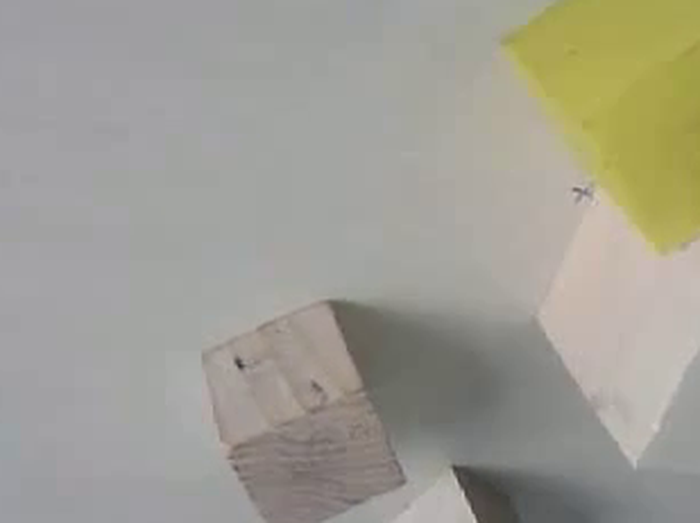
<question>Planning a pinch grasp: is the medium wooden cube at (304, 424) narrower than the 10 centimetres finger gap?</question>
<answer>Yes</answer>
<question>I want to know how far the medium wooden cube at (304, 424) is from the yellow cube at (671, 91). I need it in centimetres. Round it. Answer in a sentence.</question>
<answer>I get 15 centimetres.</answer>
